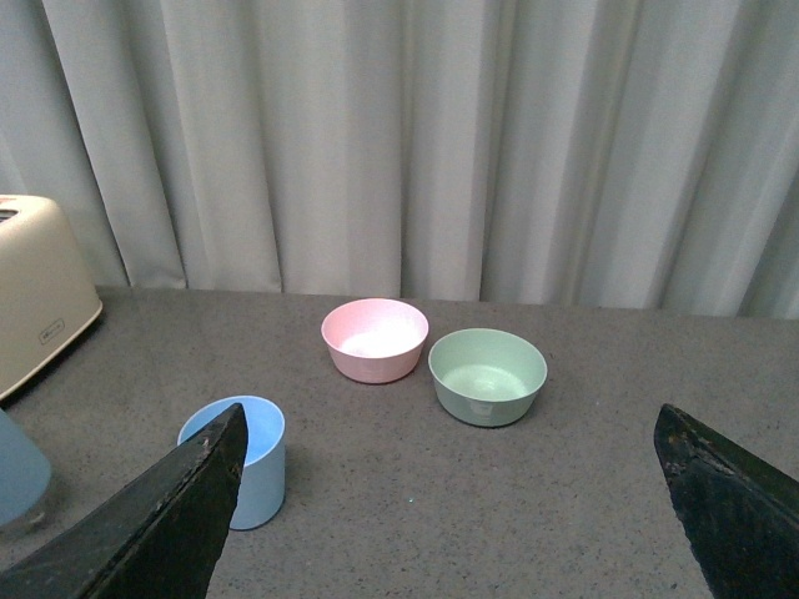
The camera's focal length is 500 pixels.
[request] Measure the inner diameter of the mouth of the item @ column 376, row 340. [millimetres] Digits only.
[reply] 114
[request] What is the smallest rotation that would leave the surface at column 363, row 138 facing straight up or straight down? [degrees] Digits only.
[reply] 88
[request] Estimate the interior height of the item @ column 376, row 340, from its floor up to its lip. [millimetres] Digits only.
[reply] 45
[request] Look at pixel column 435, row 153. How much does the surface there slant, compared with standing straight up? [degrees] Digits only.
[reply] 2
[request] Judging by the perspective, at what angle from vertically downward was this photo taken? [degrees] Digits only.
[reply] 60
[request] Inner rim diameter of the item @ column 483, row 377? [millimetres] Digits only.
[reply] 112
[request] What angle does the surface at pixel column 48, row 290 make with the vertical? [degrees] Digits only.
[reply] 2
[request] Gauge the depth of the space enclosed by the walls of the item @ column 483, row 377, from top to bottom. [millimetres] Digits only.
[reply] 43
